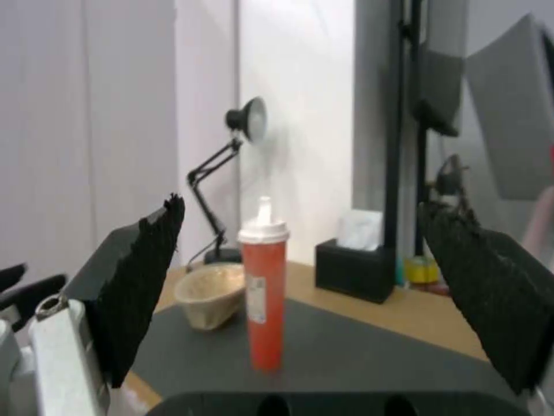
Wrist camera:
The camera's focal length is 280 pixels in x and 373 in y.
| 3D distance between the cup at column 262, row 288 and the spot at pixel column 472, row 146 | 2.722 meters |
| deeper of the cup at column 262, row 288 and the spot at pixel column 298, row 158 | The spot at pixel column 298, row 158 |
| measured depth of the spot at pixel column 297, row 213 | 1.066 meters |
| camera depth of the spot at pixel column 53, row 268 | 1.048 meters |
